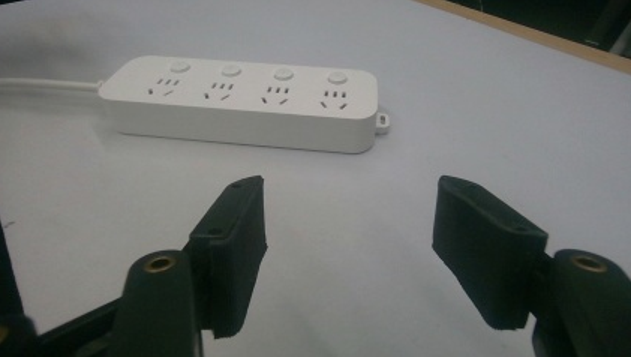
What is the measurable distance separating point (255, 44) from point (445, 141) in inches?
9.17

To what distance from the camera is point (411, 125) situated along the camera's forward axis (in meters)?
0.27

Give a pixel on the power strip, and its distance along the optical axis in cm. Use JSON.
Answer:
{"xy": [242, 104], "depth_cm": 22.5}

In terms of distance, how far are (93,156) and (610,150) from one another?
15.35 inches

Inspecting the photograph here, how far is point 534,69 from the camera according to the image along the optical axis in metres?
0.34

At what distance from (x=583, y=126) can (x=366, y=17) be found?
10.83 inches

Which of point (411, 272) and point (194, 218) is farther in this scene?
point (194, 218)

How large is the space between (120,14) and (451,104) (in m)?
0.41

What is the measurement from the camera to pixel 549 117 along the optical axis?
282 millimetres

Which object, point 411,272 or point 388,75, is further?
point 388,75

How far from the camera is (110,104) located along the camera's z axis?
0.750 feet

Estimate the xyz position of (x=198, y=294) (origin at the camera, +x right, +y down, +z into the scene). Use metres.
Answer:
(-0.024, 0.023, 0.065)

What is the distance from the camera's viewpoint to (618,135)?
0.876ft

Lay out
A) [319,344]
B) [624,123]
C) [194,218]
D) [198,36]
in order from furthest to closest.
[198,36], [624,123], [194,218], [319,344]

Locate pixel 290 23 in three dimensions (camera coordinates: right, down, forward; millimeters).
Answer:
(-32, -193, 404)

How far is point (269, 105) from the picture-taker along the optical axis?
22.5 centimetres

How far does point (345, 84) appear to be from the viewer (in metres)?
0.25

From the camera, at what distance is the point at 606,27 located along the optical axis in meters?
1.03
